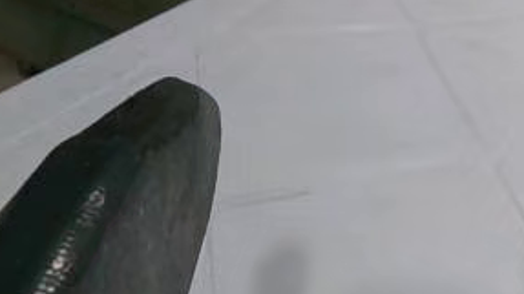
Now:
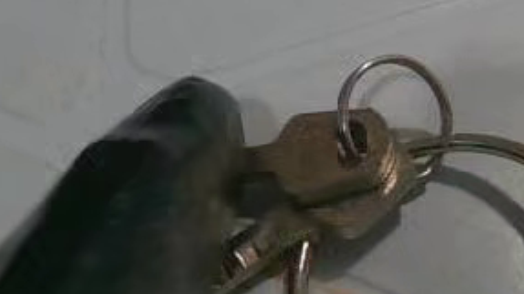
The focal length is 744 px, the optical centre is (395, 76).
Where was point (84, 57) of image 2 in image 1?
out of view
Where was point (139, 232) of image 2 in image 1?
on the gripper
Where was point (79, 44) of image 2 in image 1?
out of view
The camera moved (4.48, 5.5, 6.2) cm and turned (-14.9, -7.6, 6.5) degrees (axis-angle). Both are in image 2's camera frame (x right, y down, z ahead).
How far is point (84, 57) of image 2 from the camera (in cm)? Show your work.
Match in image 1: out of view, so can't triangulate
Estimated depth ≈ 12.9 cm
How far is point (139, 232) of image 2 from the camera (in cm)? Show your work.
Match in image 1: it moves with the camera, so can't triangulate
Estimated depth ≈ 6.7 cm
